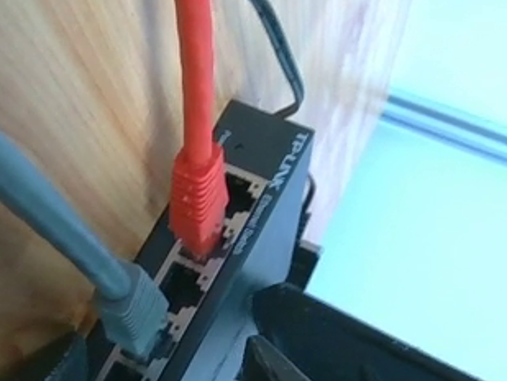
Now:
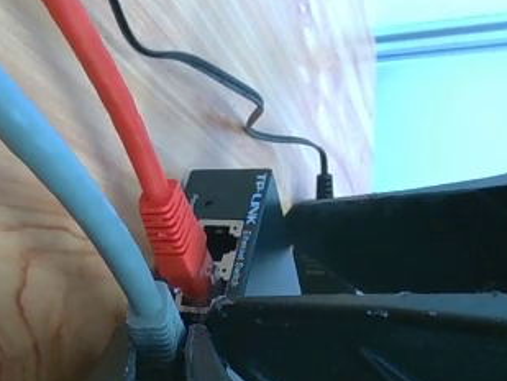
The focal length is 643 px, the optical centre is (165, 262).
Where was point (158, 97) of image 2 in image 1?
hidden
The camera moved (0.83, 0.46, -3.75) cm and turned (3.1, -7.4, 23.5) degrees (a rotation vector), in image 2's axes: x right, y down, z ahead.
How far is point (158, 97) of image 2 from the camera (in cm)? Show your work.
Same point in image 1: hidden, so can't triangulate
Estimated depth ≈ 17.9 cm
